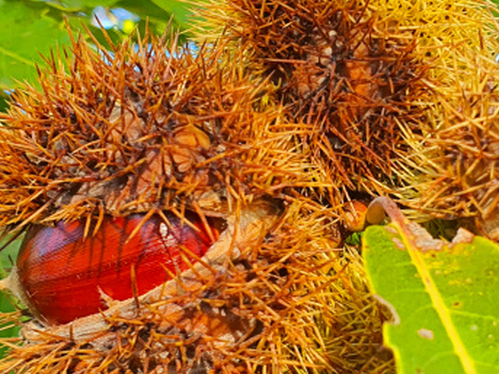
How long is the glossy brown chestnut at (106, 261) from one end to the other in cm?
2.8 centimeters
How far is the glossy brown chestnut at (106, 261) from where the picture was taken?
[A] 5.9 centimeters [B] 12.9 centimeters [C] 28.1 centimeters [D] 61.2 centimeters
[B] 12.9 centimeters
